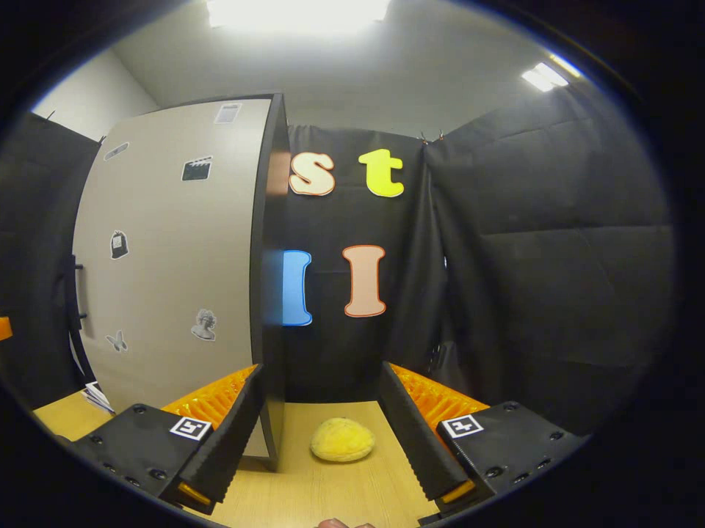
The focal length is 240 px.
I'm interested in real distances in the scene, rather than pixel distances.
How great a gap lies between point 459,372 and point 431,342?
0.626ft

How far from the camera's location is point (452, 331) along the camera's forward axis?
0.84 metres

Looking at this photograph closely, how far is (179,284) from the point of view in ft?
0.86

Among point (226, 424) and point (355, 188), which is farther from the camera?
point (355, 188)

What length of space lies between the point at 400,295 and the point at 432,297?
0.14m

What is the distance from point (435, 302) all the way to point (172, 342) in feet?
2.92

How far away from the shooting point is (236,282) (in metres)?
0.29

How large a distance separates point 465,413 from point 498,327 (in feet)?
2.29

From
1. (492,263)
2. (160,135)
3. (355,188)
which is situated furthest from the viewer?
(355,188)

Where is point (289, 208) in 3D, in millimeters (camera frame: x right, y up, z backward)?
(-233, 240, -846)

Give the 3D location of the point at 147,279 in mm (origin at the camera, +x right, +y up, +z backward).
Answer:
(-292, -24, -243)

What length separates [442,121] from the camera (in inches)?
41.52

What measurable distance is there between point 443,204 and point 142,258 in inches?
41.10

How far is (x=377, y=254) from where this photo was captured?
96.3 centimetres

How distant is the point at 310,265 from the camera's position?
0.86m

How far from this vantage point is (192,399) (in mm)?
80

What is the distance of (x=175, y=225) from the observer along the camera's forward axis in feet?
0.86

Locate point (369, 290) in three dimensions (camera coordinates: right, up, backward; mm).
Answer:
(67, -118, -934)

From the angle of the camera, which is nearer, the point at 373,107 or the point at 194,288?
the point at 194,288

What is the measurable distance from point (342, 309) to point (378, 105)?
1.29m

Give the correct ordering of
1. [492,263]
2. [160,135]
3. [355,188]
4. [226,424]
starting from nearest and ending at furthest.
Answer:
[226,424] → [160,135] → [492,263] → [355,188]

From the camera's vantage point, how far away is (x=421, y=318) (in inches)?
36.03

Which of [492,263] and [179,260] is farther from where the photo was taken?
[492,263]
